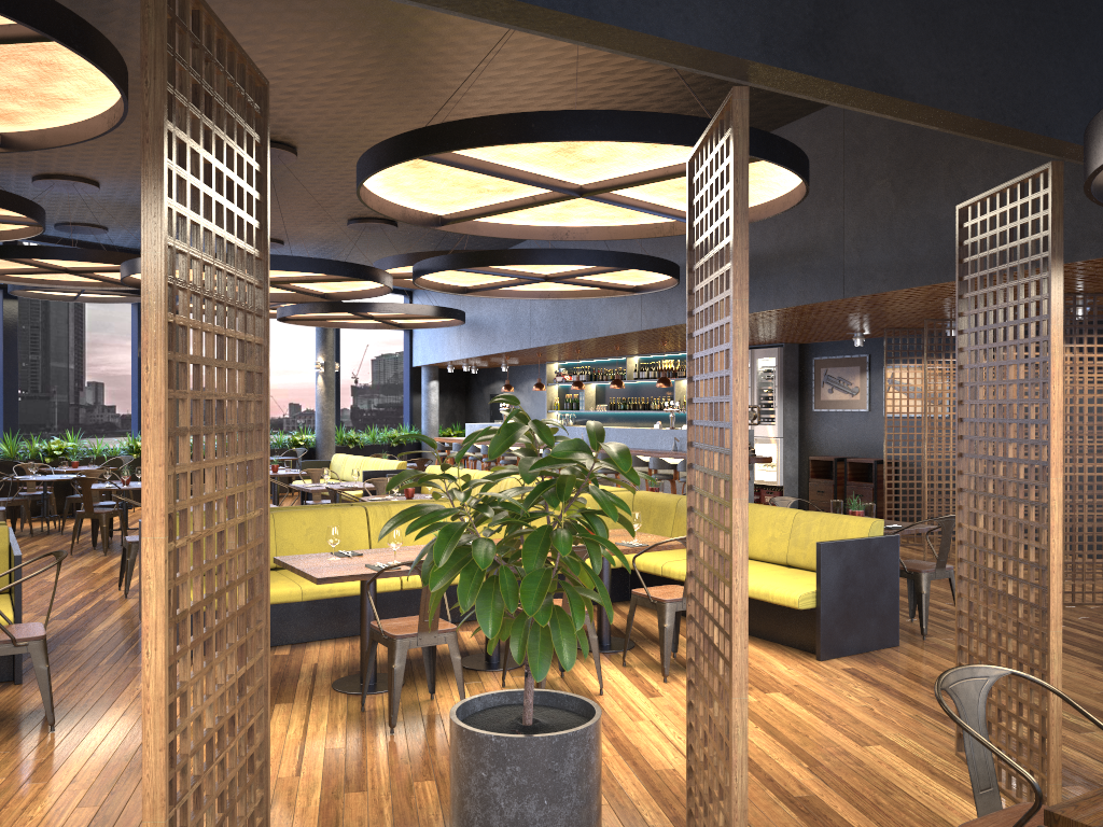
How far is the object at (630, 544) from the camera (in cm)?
661.0
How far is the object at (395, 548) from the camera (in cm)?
582.6
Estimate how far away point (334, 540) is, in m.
5.925
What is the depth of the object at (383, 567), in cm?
566.1
